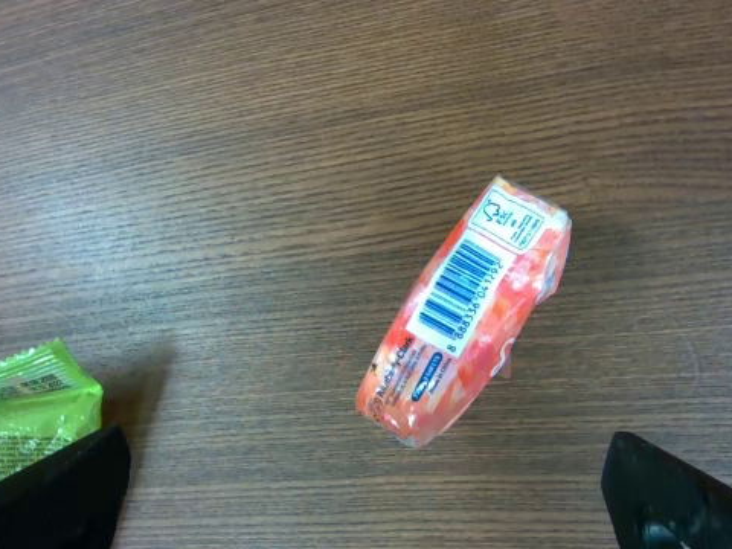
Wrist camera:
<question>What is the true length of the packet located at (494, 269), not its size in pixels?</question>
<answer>0.071 metres or so.</answer>
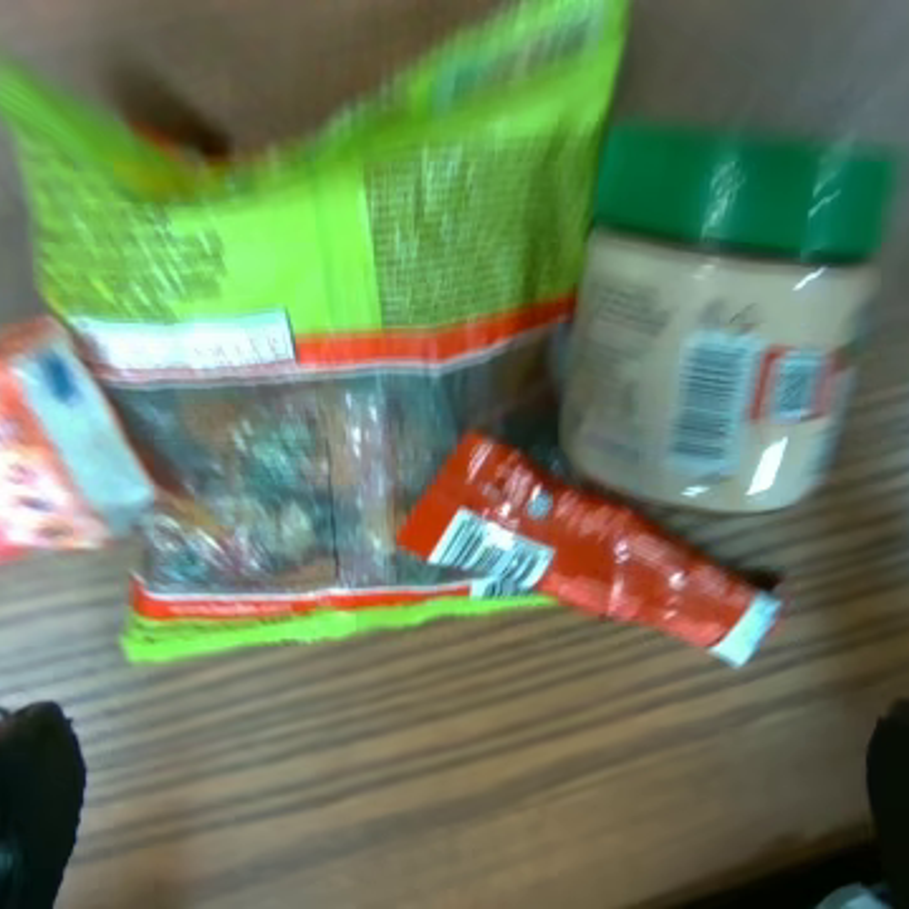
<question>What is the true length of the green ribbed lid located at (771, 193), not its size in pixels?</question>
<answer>0.061 metres or so.</answer>
